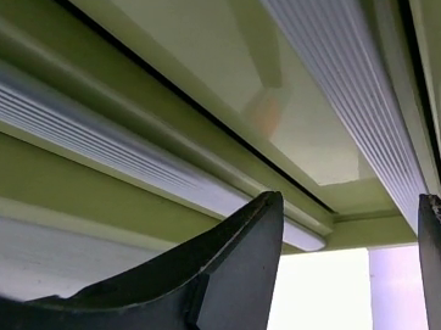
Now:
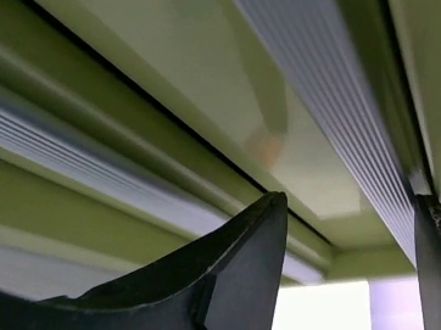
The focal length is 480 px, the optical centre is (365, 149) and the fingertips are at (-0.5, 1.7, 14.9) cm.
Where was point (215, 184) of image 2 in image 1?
[214, 153]
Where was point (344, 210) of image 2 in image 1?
[345, 176]
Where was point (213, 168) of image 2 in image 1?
[213, 137]
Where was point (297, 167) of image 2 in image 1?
[297, 135]
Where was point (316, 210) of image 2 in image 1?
[316, 177]
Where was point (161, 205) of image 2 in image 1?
[161, 175]
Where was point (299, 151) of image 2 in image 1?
[299, 118]
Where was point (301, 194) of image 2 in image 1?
[301, 162]
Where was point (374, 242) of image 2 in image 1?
[375, 209]
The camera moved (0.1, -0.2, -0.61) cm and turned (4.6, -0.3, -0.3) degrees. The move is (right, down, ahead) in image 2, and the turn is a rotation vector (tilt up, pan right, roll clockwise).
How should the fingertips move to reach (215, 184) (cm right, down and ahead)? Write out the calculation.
Same point in image 1: (214, 153)
Lens distortion: small
Corrected for the turn = (214, 153) rotated by (-4.6, 0.3, 0.3) degrees = (216, 191)
Disparity in y = 191 − 184 = 7 px, too small to triangulate
Depth by eye ≈ 14.1 cm
Right of the camera = (x − centre x) × depth ÷ focal length = (215 − 365) × 14.1 ÷ 480 = -4.4 cm
Down from the camera = (y − centre y) × depth ÷ focal length = (184 − 149) × 14.1 ÷ 480 = 1.0 cm
From the fingertips = (right, down, depth) − fingertips = (-4.4, 1.0, 14.1) − (-0.5, 1.7, 14.9) = (-3.9, -0.7, -0.8) cm
Between the fingers? maybe
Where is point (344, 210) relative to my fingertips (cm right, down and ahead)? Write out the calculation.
Same point in image 1: (345, 176)
Lens distortion: small
Corrected for the turn = (345, 176) rotated by (-4.6, 0.3, 0.3) degrees = (347, 215)
Disparity in y = 215 − 210 = 5 px, too small to triangulate
Depth by eye ≈ 19.6 cm
Right of the camera = (x − centre x) × depth ÷ focal length = (344 − 365) × 19.6 ÷ 480 = -0.9 cm
Down from the camera = (y − centre y) × depth ÷ focal length = (210 − 149) × 19.6 ÷ 480 = 2.5 cm
From the fingertips = (right, down, depth) − fingertips = (-0.9, 2.5, 19.6) − (-0.5, 1.7, 14.9) = (-0.4, 0.8, 4.7) cm
Between the fingers? no
